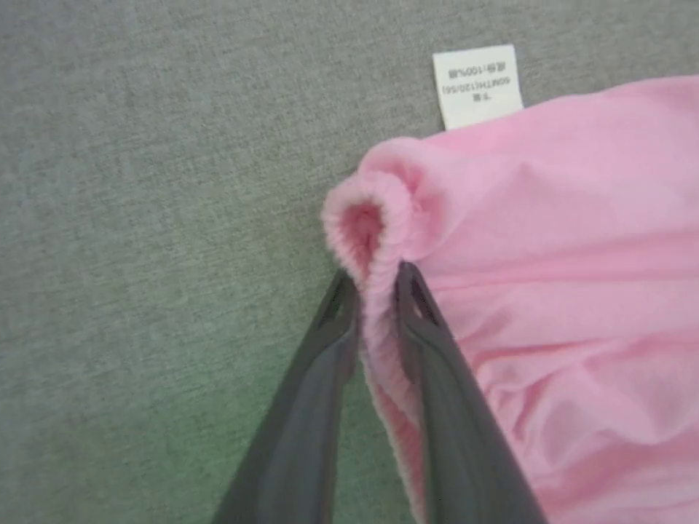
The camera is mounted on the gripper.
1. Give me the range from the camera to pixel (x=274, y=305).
~0.104 meters
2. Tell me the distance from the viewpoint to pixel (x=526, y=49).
~0.111 meters
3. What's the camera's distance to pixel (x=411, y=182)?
~0.100 meters
